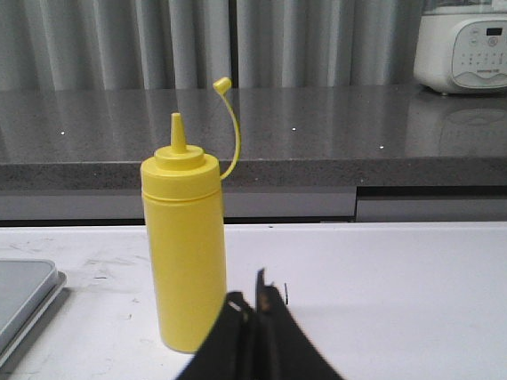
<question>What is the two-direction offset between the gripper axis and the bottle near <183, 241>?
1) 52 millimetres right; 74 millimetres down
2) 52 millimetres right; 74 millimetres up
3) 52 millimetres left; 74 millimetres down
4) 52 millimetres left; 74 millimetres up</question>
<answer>3) 52 millimetres left; 74 millimetres down</answer>
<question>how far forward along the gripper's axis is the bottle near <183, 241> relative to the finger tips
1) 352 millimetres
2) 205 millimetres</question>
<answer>2) 205 millimetres</answer>
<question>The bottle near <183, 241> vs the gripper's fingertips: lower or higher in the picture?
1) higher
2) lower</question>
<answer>1) higher</answer>
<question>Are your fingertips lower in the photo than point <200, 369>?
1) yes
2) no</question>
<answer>2) no</answer>
